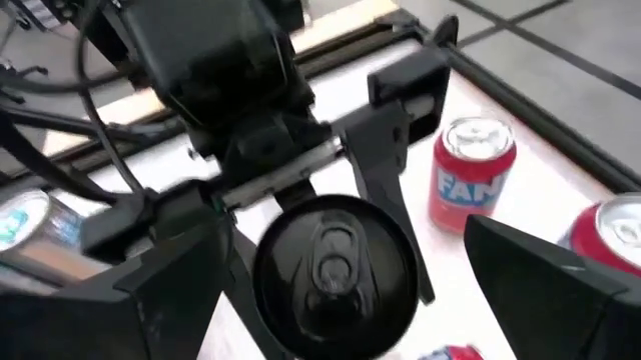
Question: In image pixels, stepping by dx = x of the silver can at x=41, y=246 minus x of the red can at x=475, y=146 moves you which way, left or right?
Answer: left

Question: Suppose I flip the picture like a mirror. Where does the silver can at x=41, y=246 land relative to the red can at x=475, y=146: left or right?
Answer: right

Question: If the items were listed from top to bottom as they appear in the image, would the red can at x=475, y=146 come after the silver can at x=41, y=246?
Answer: no

